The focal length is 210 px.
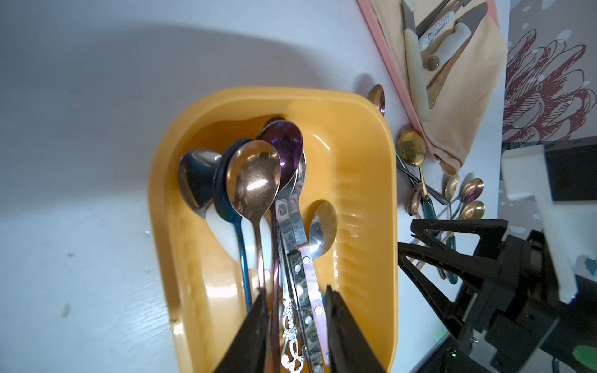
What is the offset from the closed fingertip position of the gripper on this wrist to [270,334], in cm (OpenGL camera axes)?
(-2.1, -6.1, -6.9)

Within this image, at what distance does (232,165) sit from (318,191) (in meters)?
0.111

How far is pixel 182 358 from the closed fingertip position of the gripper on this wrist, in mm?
67

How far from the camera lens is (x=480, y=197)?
0.412m

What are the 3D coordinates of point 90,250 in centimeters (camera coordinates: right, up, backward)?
(-12.6, -3.9, -12.7)

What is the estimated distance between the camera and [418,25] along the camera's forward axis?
0.843 ft

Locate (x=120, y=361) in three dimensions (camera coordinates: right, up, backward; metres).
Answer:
(-0.120, -0.114, -0.142)

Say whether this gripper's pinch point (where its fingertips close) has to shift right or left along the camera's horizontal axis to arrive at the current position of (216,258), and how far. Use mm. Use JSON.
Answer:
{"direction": "left", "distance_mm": 63}

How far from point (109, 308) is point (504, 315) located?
257 millimetres

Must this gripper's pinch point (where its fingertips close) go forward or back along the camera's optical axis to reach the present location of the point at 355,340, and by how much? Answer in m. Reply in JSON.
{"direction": "back", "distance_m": 0.029}

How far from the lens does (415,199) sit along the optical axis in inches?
10.88

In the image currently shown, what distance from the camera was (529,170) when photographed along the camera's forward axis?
12.4cm

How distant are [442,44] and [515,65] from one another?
14.41 inches

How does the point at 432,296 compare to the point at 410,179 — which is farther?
the point at 410,179

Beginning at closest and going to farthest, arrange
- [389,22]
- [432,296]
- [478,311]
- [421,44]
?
[478,311]
[432,296]
[389,22]
[421,44]

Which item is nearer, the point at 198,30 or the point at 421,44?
the point at 198,30

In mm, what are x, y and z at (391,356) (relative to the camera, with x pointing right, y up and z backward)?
(83, -143, -183)

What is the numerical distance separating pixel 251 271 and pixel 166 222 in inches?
3.24

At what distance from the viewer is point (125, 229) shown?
13.5 centimetres

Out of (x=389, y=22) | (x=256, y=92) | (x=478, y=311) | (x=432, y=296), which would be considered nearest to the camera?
(x=256, y=92)

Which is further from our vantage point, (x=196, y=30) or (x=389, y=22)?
(x=389, y=22)

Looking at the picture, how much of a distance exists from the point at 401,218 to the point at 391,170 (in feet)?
0.507

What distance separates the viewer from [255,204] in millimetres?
126

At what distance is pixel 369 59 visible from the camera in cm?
22.9

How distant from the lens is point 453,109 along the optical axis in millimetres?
308

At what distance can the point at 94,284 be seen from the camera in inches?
5.14

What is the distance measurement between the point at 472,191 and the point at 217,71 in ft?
1.422
